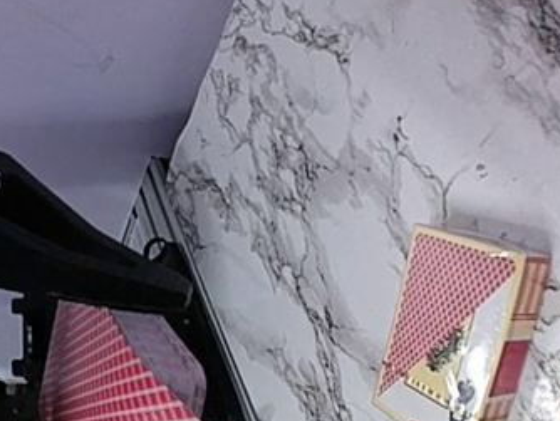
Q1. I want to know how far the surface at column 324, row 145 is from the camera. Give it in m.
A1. approximately 0.363 m

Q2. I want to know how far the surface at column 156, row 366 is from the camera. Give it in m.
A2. approximately 0.110 m

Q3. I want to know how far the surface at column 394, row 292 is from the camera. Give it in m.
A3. approximately 0.297 m

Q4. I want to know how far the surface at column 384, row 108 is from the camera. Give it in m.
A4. approximately 0.317 m

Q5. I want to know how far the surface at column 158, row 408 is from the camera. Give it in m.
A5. approximately 0.102 m

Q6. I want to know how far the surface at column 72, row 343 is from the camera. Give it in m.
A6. approximately 0.141 m

